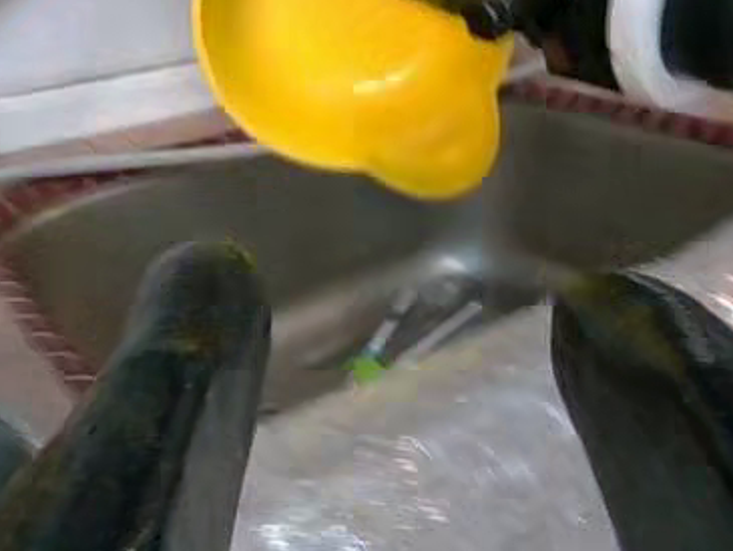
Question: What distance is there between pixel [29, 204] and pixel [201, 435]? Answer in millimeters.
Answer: It's about 434 millimeters.

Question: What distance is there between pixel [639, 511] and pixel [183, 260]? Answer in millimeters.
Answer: It's about 59 millimeters.

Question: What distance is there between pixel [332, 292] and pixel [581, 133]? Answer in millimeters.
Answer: It's about 218 millimeters.

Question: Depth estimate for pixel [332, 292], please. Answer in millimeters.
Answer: Around 611 millimeters.

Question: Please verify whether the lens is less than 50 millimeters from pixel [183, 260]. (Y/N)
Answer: N

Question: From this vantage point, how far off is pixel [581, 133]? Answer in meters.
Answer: Roughly 0.589 meters from the viewpoint.

